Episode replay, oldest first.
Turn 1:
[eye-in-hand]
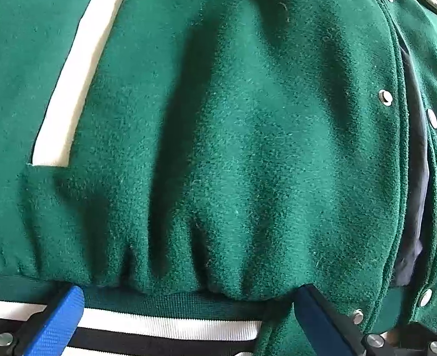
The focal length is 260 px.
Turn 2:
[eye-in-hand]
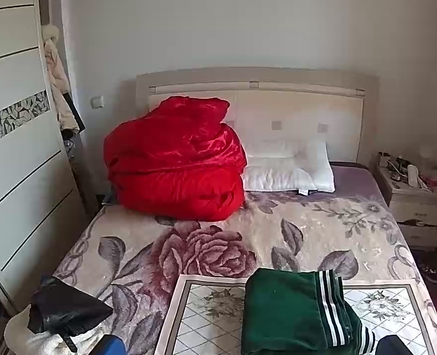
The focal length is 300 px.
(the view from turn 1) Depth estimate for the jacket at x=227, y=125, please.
It's about 10.1 centimetres away.
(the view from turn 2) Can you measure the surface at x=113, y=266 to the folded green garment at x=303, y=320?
The distance is about 68.3 centimetres.
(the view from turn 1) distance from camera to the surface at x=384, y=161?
The surface at x=384, y=161 sits about 10.8 centimetres away.
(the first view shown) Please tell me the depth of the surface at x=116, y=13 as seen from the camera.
I'd say 11.7 centimetres.
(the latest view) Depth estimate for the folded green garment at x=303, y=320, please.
67.8 centimetres from the camera.
